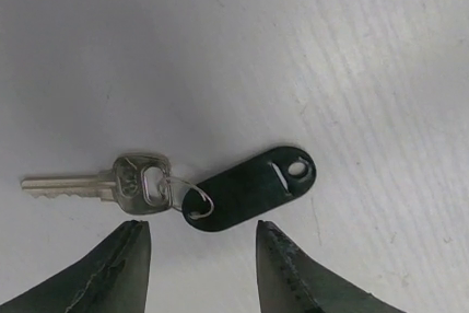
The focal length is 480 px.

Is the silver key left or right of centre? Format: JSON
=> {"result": "left"}
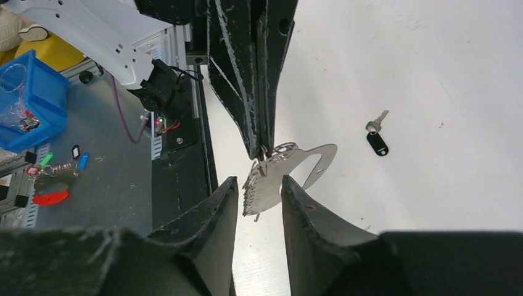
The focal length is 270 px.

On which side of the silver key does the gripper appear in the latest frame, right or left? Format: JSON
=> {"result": "left"}
